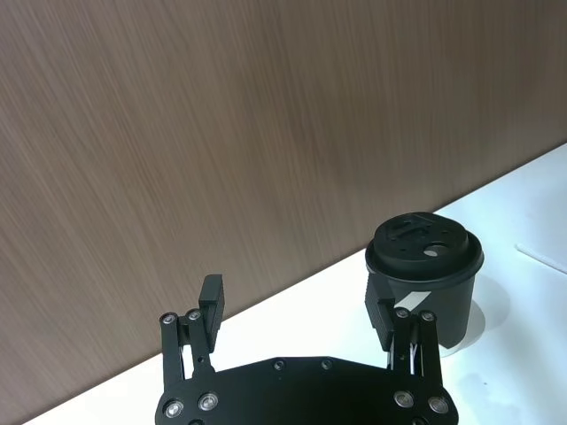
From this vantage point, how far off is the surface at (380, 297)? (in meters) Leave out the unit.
0.163
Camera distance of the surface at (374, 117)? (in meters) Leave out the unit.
0.434
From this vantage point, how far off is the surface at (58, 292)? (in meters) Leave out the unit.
0.339
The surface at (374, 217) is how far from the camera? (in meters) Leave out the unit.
0.483
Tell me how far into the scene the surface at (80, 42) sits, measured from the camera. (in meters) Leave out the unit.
0.289
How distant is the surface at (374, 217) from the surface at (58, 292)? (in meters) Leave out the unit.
0.382
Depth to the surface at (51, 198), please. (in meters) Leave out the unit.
0.314
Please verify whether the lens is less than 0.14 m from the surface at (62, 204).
no
